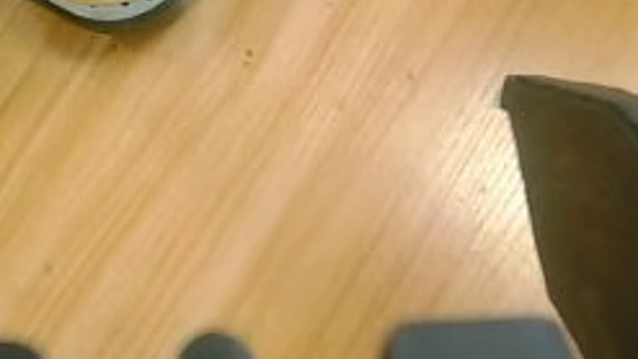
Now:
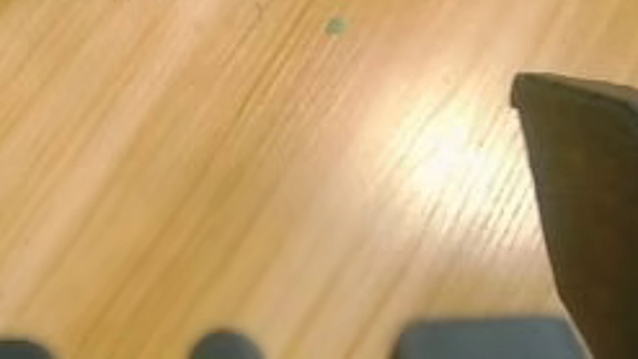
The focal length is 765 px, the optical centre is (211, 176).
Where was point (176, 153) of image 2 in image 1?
[323, 255]
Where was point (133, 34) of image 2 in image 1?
[267, 113]
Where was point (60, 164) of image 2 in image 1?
[189, 266]
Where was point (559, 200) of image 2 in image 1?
on the gripper
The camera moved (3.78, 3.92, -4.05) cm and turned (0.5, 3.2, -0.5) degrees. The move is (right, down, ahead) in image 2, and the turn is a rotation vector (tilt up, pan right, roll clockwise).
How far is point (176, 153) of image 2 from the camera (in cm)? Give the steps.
In image 1: (323, 255)
Lens distortion: small
Without the rotation = (323, 255) rotated by (-0.5, -3.2, 0.5) degrees = (279, 262)
Shift in y = 262 - 153 = 109 px
Pixels from centre = 262 - 176 = 86 px
Depth = (focal length * move down - pixels from centre * move ahead) / shift = (765 * 3.92 - 86 * (-4.05)) / 109 = (2998.8 - (-348.3)) / 109 = 3347.1 / 109 = 30.7 cm
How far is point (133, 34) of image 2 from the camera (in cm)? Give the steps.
In image 1: (267, 113)
Lens distortion: small
Without the rotation = (267, 113) rotated by (-0.5, -3.2, 0.5) degrees = (225, 120)
Shift in x = 225 - 133 = 92 px
Pixels from centre = 225 - 211 = 14 px
Depth = (focal length * move right - pixels from centre * move ahead) / shift = (765 * 3.78 - 14 * (-4.05)) / 92 = (2891.7 - (-56.7)) / 92 = 2948.4 / 92 = 32.0 cm
